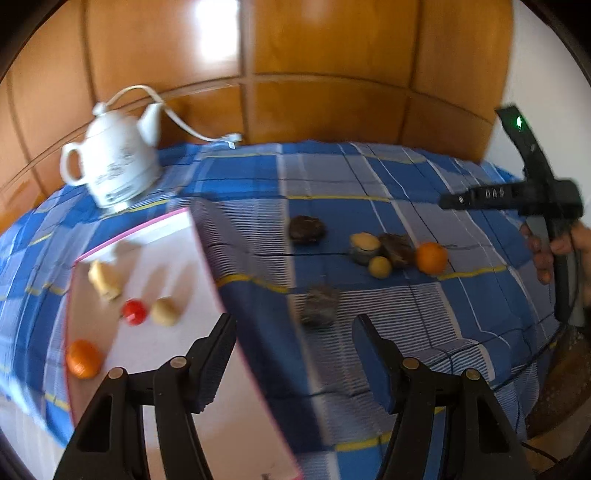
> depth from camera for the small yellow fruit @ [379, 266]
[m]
0.227 meters.
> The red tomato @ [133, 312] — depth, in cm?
17.1 centimeters.
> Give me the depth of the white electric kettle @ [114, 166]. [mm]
257 millimeters.
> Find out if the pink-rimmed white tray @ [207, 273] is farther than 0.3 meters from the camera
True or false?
False.
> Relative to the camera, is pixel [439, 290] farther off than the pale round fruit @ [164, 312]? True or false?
True.
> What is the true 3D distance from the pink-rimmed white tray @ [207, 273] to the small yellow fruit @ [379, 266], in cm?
17.1 centimeters.
